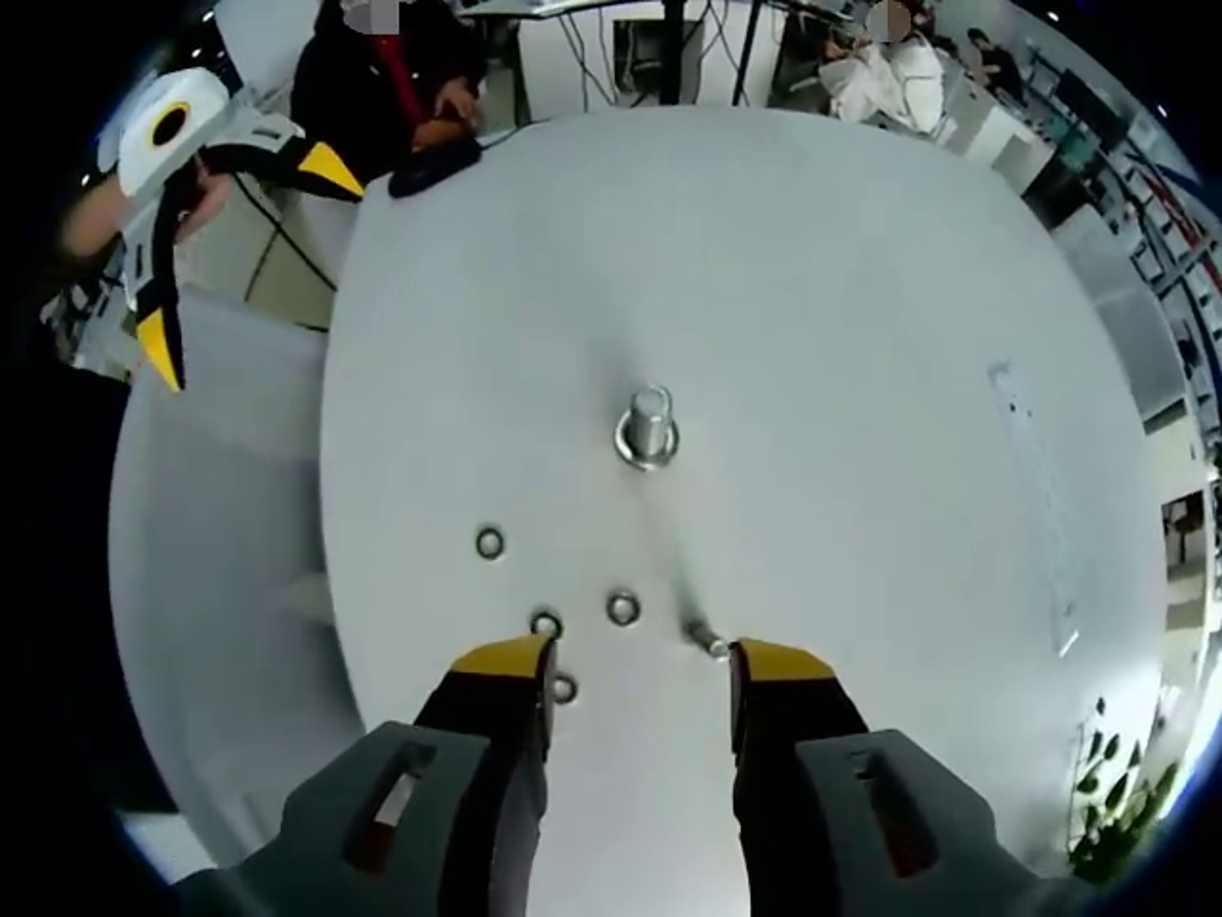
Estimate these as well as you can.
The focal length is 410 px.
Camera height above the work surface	22.5 cm
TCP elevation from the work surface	8.8 cm
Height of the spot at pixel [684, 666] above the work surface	0.0 cm
